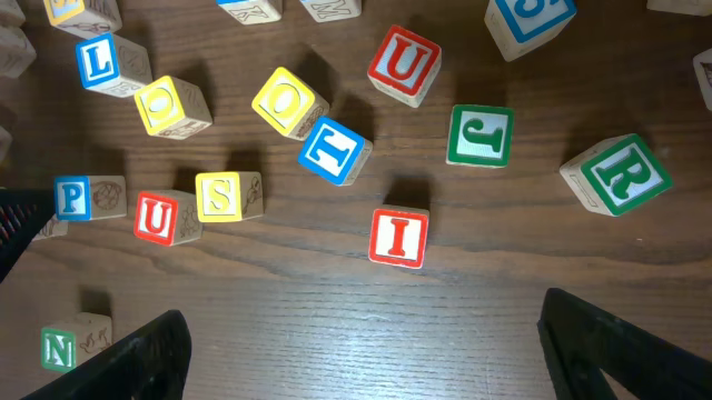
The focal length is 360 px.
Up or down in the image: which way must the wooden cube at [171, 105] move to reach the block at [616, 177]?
down
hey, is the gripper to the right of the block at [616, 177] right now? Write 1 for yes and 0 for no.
0
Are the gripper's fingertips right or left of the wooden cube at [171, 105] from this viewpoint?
right
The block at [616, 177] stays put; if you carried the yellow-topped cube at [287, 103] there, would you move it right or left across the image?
right
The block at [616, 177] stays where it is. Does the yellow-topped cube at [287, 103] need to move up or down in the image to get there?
down
